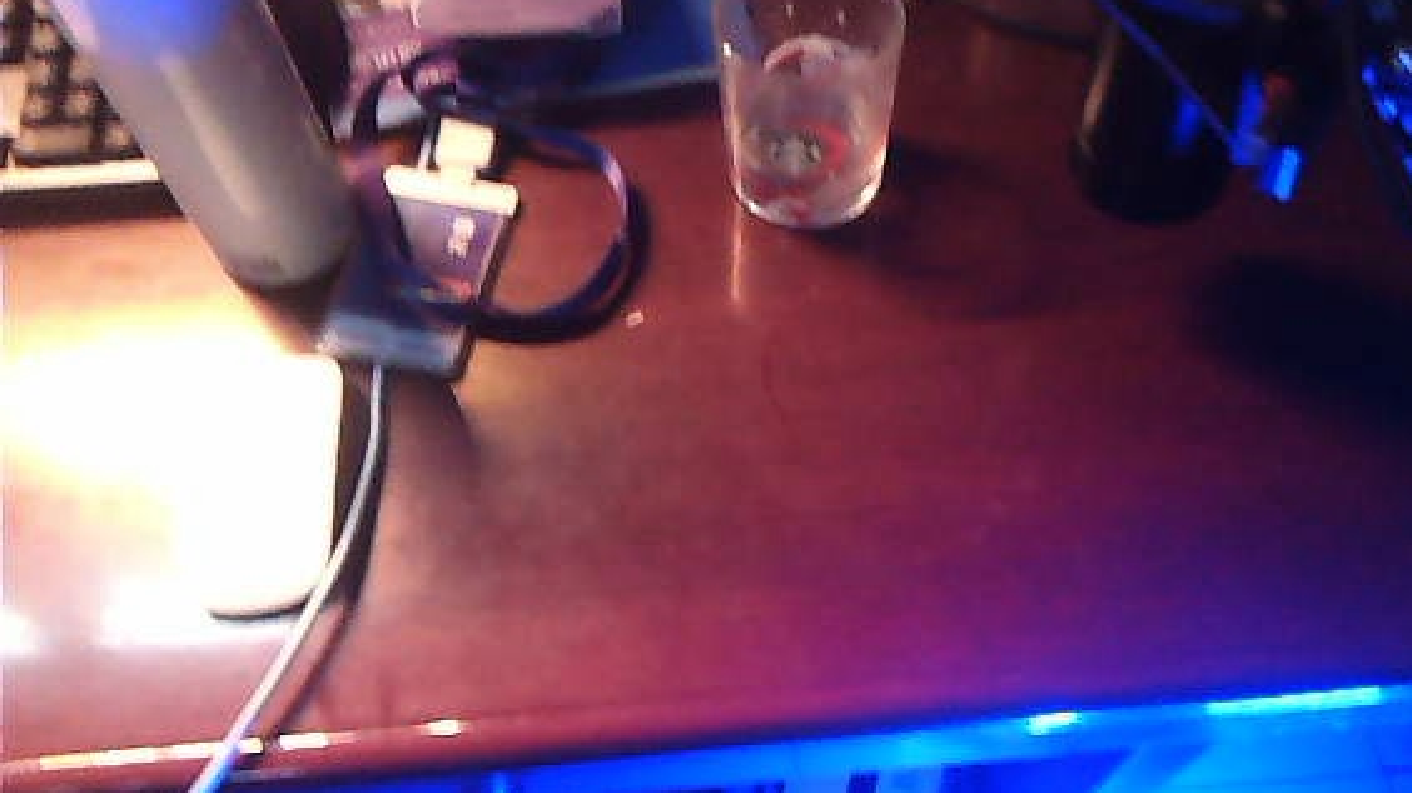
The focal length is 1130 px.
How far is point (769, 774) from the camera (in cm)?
43.6
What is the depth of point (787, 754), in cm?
42.3
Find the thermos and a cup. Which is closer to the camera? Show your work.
Thermos: pixel (1147, 106), depth ≈ 41.2 cm
Cup: pixel (807, 86), depth ≈ 45.4 cm
Comparison: 41.2 < 45.4
Closer to the camera: thermos
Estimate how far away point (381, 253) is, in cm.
50.3
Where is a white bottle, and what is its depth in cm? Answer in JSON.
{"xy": [189, 86], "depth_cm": 40.3}
